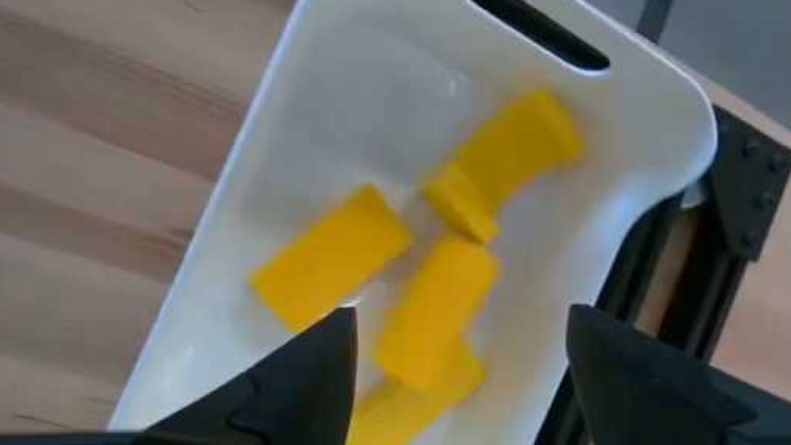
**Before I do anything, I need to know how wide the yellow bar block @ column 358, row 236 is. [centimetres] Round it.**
~3 centimetres

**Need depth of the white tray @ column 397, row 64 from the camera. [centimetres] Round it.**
~21 centimetres

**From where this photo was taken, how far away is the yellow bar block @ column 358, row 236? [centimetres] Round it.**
~21 centimetres

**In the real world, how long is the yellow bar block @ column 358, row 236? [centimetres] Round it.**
~6 centimetres

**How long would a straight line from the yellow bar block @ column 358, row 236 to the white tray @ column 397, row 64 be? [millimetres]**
~74 millimetres

